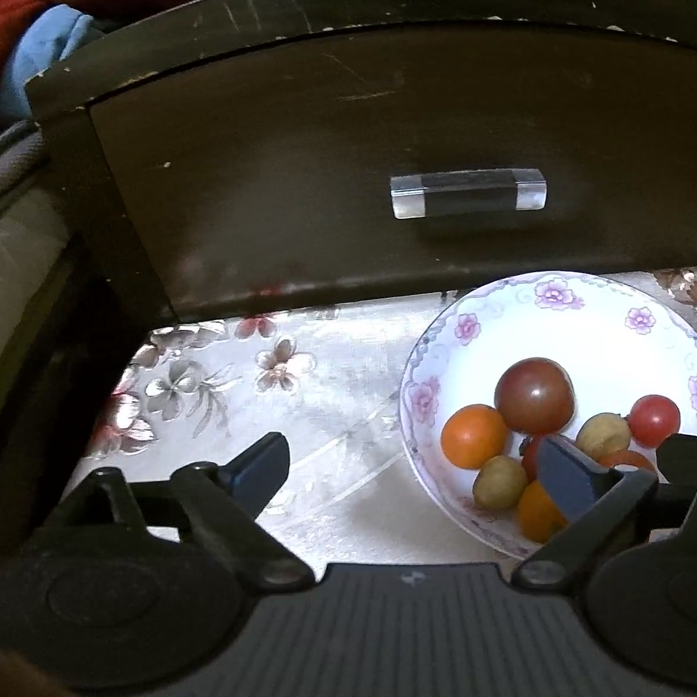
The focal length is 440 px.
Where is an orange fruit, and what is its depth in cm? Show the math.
Pixel: (475, 433)
Edge pixels: (445, 455), (501, 417)
Span in pixels = sqrt((501 - 445)^2 + (455 - 417)^2) = 68 px
Physical span: about 3.2 cm
Distance from the camera = focal length * physical span / span in pixels = 440 * 3.2 / 68 = 20.7 cm
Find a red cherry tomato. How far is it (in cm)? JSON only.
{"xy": [653, 417], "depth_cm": 19.9}
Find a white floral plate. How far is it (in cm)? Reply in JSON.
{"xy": [623, 347], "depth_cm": 25.1}
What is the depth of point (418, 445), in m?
0.21
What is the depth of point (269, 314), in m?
0.30
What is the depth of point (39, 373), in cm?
22.4
